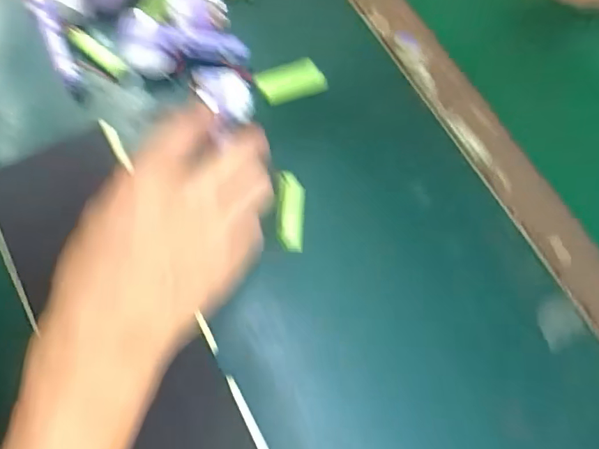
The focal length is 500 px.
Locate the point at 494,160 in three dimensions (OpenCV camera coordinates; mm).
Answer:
(154, -51, 408)

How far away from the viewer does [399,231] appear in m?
0.40

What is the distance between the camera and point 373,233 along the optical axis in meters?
0.41

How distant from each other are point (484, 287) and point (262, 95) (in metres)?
0.23

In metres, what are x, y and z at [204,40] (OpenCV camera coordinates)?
(-0.074, -0.144, 0.385)

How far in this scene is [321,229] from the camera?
410 mm

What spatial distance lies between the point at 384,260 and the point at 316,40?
19.0 centimetres

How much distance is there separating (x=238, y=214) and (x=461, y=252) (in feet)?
0.66

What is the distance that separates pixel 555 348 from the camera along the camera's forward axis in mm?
374

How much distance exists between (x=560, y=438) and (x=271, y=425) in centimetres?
20.4

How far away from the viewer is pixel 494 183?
1.327 feet

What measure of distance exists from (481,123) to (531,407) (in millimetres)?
216

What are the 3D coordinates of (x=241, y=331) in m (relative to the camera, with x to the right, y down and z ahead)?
(-0.047, 0.087, 0.404)

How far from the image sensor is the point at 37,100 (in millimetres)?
384

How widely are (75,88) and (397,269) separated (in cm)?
29.4

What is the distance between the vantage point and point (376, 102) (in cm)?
41.3

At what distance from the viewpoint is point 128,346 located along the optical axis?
0.24 metres

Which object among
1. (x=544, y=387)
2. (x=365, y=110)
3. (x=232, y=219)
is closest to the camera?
(x=232, y=219)

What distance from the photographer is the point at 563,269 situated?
15.19 inches

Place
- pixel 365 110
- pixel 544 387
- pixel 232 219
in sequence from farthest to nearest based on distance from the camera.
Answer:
pixel 365 110 → pixel 544 387 → pixel 232 219

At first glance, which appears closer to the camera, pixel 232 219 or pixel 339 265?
pixel 232 219

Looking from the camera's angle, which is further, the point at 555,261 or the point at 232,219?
the point at 555,261

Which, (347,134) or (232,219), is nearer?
(232,219)
